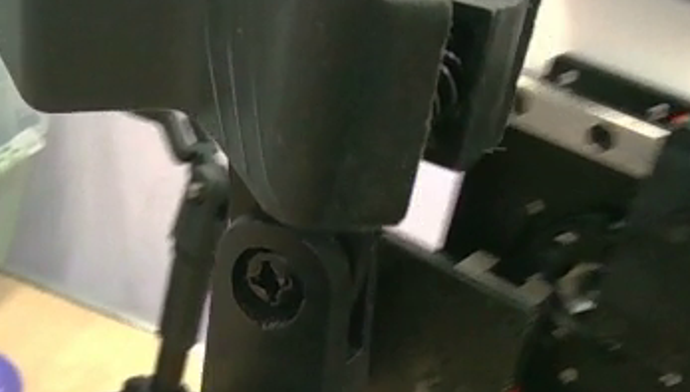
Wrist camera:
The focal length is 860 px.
[request] Along the camera's viewing axis, how much farther is the point at (627, 2) than the point at (406, 92)? Answer in a sentence.
[reply] The point at (627, 2) is farther from the camera than the point at (406, 92) by 7.9 cm.
[request] Given the point at (557, 114) and the point at (291, 311), return the one closer to the camera. Answer in a sentence.
[reply] When the point at (557, 114) and the point at (291, 311) are compared by distance to the camera, the closer is the point at (291, 311).
[request] Quick check: how far is the point at (76, 349) from the point at (627, 2)? Answer in a sentence.
[reply] The distance from the point at (76, 349) to the point at (627, 2) is 45.1 cm.
[request] Which is nearest the camera out of the point at (32, 347) and the point at (191, 174)? Answer in a sentence.
[reply] Looking at the point at (32, 347) and the point at (191, 174), the camera sits closer to the point at (191, 174).
[request] Report the point-to-point distance between the point at (406, 92) and the point at (191, 174). Answer in a sentence.
[reply] Measured point to point, the point at (406, 92) and the point at (191, 174) are 25.2 cm apart.
[request] Find the distance between the point at (76, 349) and the camera. Answer in a sentence.
[reply] Seen from the camera, the point at (76, 349) lies at a depth of 53.8 cm.
